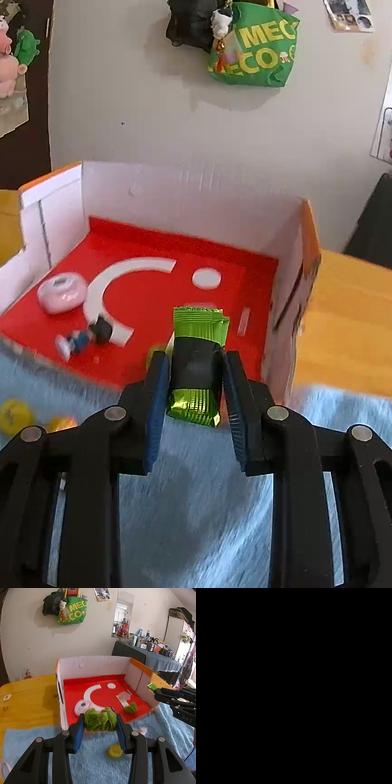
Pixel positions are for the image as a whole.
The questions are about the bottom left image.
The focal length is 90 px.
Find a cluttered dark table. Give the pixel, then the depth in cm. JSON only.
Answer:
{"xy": [160, 659], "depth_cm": 94.2}

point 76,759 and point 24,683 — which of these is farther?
point 24,683

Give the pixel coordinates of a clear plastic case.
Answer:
[124, 696]

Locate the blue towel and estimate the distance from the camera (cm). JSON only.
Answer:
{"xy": [94, 761], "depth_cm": 14.5}

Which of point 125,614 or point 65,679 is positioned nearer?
point 65,679

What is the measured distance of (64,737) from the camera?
0.07m

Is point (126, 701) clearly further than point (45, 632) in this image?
No

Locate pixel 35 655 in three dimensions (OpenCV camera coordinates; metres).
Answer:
(-0.873, -0.440, 1.039)

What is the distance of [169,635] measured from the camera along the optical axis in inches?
51.14

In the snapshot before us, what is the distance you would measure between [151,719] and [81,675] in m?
0.29

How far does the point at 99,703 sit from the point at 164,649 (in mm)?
1607

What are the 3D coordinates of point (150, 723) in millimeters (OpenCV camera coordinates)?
(156, 111, 228)

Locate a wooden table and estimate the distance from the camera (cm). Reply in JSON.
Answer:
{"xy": [24, 699], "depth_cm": 26.3}

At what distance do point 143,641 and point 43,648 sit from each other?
1.48m

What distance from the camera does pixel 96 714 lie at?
0.342 ft

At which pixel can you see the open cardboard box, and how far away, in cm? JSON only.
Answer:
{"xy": [94, 666], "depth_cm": 33.5}

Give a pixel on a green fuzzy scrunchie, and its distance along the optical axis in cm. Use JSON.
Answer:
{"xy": [101, 721], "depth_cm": 10.1}

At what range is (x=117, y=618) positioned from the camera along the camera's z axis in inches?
42.31

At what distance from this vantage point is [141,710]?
0.27 meters

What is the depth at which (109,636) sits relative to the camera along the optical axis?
1224mm

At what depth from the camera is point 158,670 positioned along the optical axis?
1039mm

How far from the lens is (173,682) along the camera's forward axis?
136.7 cm

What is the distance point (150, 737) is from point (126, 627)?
1465mm
